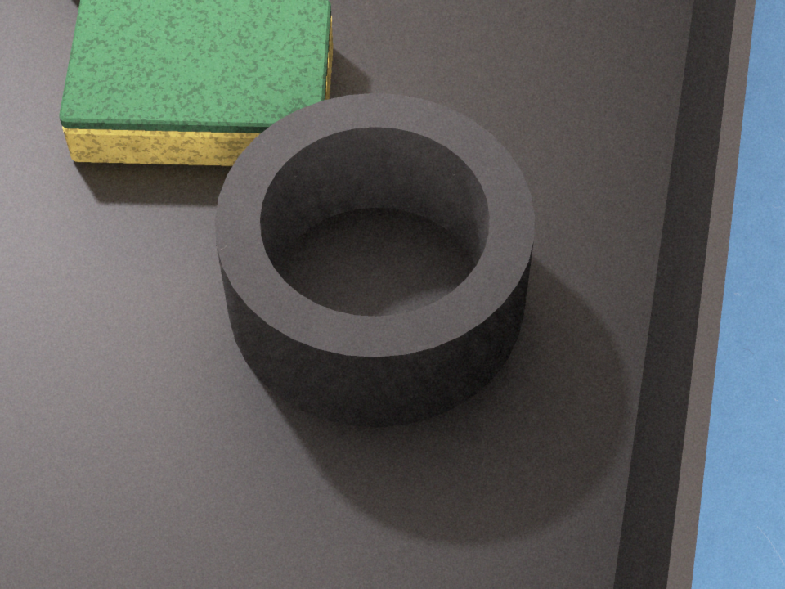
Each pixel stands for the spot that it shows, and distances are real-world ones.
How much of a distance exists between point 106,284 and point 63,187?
0.155ft

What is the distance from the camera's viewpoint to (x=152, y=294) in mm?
562

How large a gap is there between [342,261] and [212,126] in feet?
0.222

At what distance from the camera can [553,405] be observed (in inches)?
21.17

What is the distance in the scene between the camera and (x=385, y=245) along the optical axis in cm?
57.3

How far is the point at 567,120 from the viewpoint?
60.3 cm

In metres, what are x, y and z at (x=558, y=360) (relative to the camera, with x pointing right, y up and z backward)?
(0.058, -0.023, -0.547)

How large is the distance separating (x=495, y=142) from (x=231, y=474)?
0.144m

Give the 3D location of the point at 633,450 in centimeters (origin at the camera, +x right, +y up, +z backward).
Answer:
(8.0, -5.2, -52.3)

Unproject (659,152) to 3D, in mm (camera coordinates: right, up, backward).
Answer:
(101, 54, -595)

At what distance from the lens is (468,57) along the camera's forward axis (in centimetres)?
61.9

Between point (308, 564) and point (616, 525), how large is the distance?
101mm

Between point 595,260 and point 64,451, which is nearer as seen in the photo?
point 64,451

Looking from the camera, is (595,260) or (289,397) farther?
(595,260)

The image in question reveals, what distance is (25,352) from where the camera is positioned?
1.802ft

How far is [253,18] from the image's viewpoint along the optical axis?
23.42 inches

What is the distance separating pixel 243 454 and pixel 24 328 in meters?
0.093

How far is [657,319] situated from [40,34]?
0.276 m

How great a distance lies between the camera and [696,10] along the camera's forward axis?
0.604 metres

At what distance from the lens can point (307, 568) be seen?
1.662 feet
